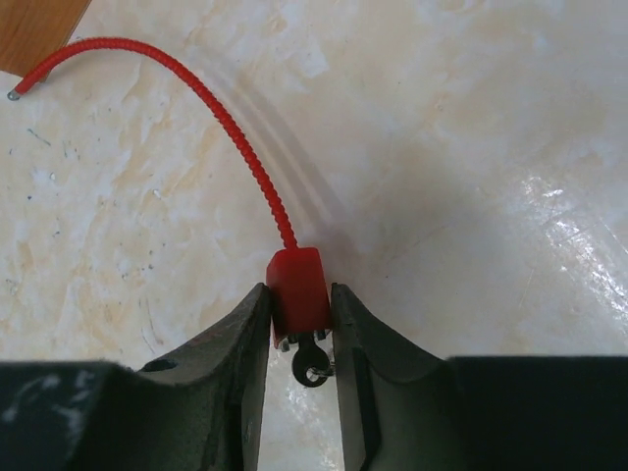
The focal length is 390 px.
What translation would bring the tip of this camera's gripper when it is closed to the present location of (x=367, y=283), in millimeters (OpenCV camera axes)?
(26, -2, 11)

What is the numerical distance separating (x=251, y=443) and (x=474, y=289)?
95mm

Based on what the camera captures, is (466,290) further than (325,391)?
No

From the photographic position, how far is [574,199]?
132 mm

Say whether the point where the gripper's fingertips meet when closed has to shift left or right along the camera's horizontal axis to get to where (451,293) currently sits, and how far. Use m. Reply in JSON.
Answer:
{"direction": "right", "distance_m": 0.057}

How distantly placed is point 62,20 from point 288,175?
167mm

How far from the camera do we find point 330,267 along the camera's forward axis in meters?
0.166

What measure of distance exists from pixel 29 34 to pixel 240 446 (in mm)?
246

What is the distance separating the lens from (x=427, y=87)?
149 millimetres

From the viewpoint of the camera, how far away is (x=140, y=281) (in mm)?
209

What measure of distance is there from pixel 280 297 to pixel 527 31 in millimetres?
130

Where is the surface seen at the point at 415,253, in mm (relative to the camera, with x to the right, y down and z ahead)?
(40, 6, 153)

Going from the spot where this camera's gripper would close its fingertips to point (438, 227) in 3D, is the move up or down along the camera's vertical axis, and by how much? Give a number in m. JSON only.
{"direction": "up", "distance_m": 0.025}

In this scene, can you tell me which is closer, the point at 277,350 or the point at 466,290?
the point at 466,290

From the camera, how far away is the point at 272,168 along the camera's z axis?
0.176 m

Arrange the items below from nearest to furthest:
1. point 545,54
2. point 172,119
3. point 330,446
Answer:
point 545,54, point 330,446, point 172,119

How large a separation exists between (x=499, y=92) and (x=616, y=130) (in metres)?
0.039

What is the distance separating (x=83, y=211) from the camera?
8.83 inches

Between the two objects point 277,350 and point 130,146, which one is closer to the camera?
point 277,350

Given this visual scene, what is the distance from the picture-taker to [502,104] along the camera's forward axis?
5.48 inches

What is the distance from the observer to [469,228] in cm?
14.5

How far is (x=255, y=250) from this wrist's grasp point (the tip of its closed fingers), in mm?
42

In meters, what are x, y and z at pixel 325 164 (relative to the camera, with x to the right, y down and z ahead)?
(0.005, -0.032, 0.166)

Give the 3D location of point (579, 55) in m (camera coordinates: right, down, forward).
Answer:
(0.091, -0.063, 0.130)

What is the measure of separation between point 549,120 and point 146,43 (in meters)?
0.188

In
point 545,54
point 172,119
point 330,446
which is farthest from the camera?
point 172,119

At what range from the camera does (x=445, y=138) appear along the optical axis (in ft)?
0.482
